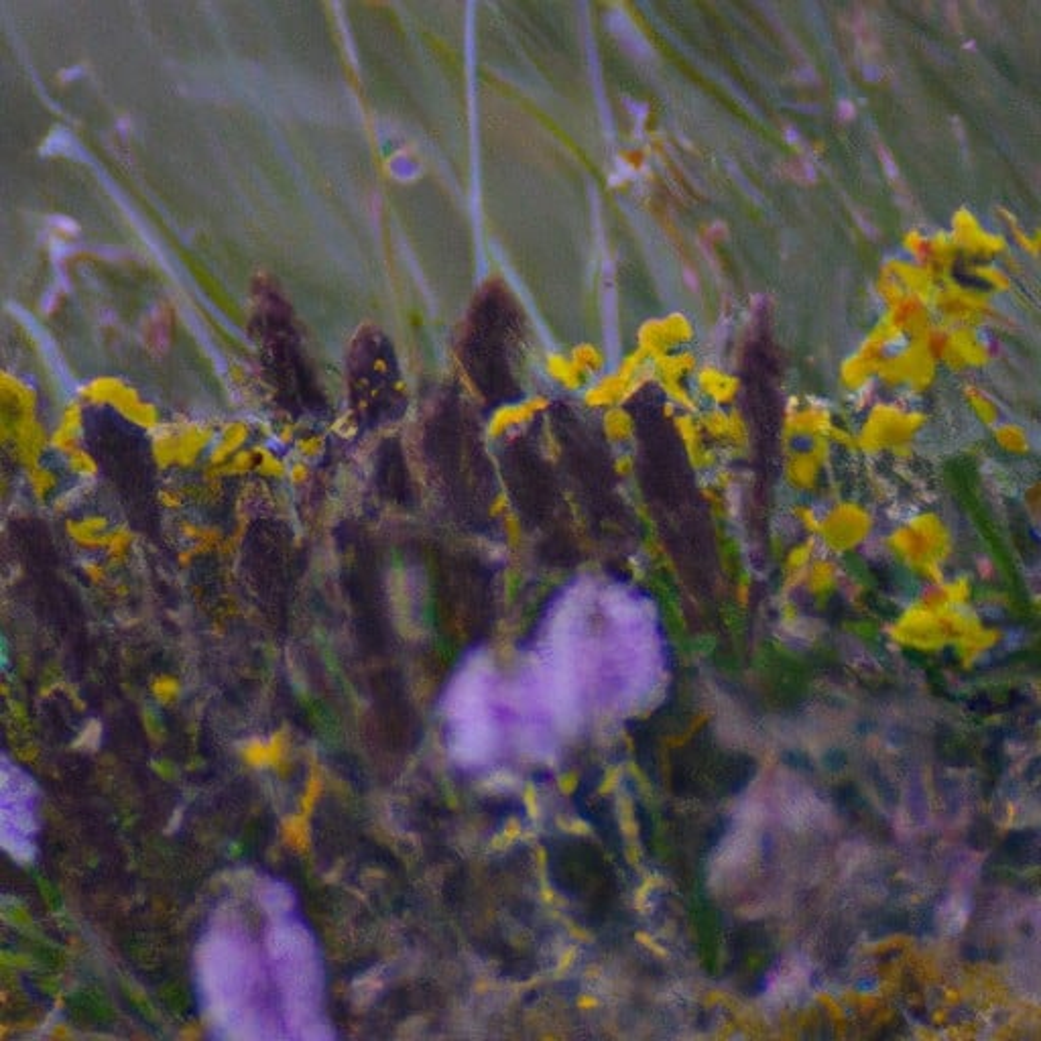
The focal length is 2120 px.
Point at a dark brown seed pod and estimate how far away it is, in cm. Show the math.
Pixel: (761, 442)
Edges: (753, 637), (761, 295)
Size in pixels = sqrt((761 - 753)^2 + (637 - 295)^2) = 342 px
Actual size: about 6.0 cm
Distance = focal length * actual size / size in pixels = 2120 * 6.0 / 342 = 37.2 cm
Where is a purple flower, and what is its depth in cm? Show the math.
Pixel: (558, 682)
Edges: (448, 755), (655, 617)
Size in pixels = sqrt((655 - 448)^2 + (755 - 617)^2) = 249 px
Actual size: about 4.3 cm
Distance = focal length * actual size / size in pixels = 2120 * 4.3 / 249 = 36.6 cm
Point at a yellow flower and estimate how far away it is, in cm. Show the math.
Pixel: (932, 308)
Edges: (854, 387), (983, 230)
Size in pixels = sqrt((983 - 854)^2 + (387 - 230)^2) = 203 px
Actual size: about 3.7 cm
Distance = focal length * actual size / size in pixels = 2120 * 3.7 / 203 = 38.6 cm
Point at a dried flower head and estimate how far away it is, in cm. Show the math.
Pixel: (283, 350)
Edges: (257, 273), (305, 411)
Size in pixels = sqrt((305 - 257)^2 + (411 - 273)^2) = 146 px
Actual size: about 2.7 cm
Distance = focal length * actual size / size in pixels = 2120 * 2.7 / 146 = 39.2 cm
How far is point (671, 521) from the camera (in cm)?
37.1
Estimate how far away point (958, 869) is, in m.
0.358
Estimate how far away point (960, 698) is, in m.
0.382
